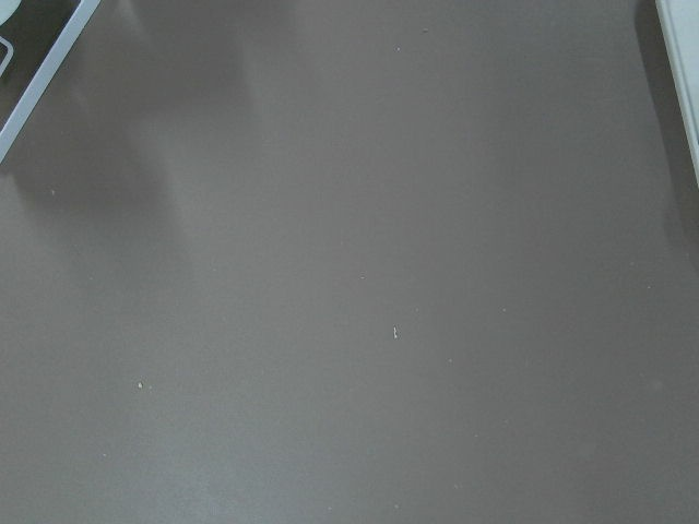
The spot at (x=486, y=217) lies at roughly 348mm from the camera.
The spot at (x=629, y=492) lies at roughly 349mm from the camera.
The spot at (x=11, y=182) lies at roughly 369mm from the camera.
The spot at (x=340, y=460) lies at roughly 361mm from the camera.
